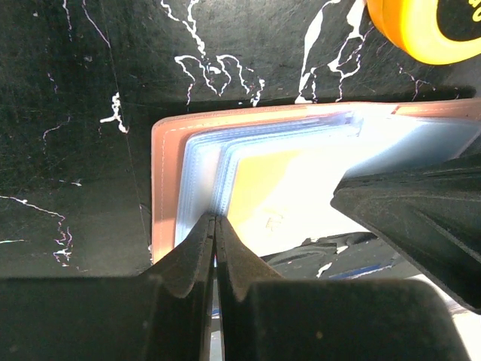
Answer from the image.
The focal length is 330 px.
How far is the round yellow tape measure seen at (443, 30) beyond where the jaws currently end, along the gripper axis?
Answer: 0.3 inches
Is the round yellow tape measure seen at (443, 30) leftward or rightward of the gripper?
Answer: Right
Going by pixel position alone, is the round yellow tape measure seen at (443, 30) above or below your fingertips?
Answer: Above
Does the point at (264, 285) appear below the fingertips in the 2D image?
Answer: Yes
